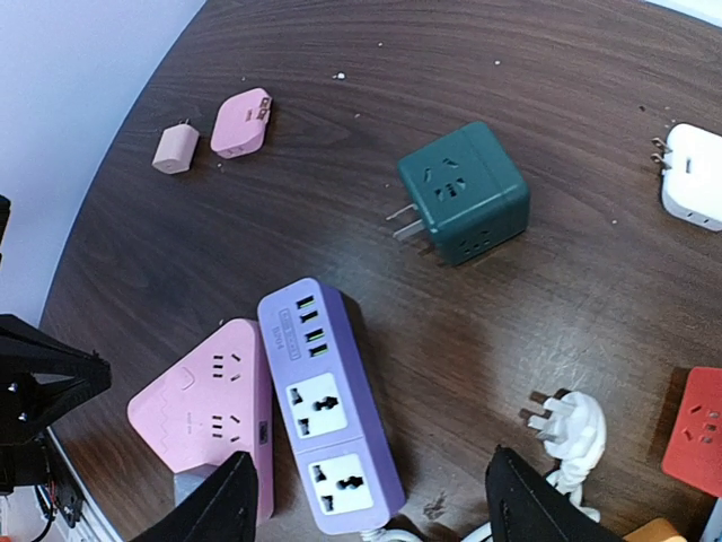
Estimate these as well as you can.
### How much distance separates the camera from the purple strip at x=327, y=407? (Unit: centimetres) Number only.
21.4

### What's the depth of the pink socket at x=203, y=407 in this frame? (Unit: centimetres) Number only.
23.6

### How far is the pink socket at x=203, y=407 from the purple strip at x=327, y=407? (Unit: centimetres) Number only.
9.3

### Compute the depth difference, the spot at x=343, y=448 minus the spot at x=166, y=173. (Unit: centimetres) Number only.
-16.4

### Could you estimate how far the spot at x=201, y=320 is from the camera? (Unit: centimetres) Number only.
30.2

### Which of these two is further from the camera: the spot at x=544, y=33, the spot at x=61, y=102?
spot at x=61, y=102

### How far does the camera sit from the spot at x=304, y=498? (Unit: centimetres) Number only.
23.2

